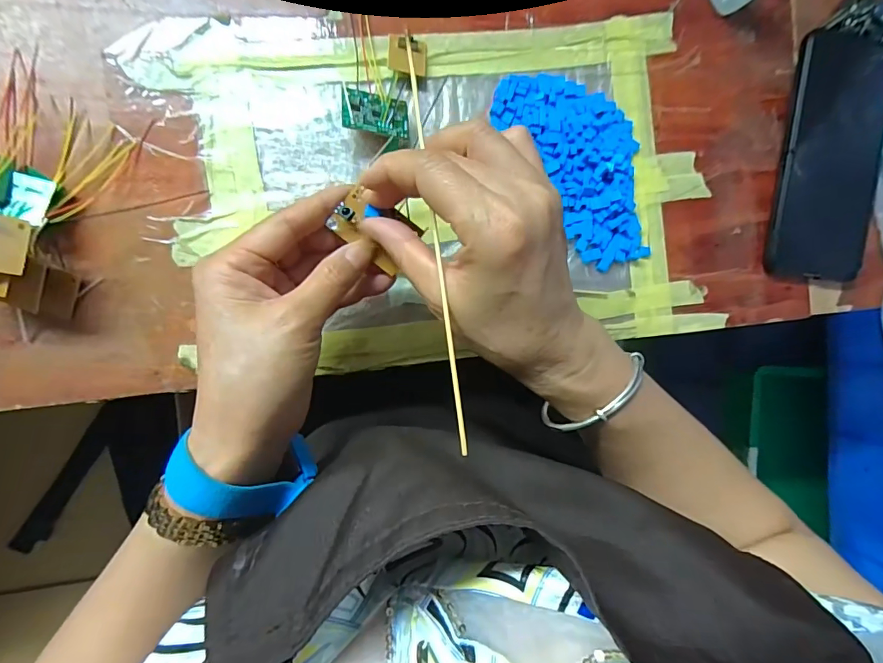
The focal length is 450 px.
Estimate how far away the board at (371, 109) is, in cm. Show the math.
Edges: (341, 106), (408, 122)
True size ≈ 4.5 cm
Size in the image = √((408 − 341)² + (122 − 106)²) = 69 px
Depth = focal length × true size / size in the image = 450 × 4.5 / 69 = 29.3 cm
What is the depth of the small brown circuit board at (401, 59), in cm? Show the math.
Edges: (402, 35), (402, 74)
True size ≈ 2.7 cm
Size in the image = 74 − 35 = 39 px
Depth = focal length × true size / size in the image = 450 × 2.7 / 39 = 31.2 cm
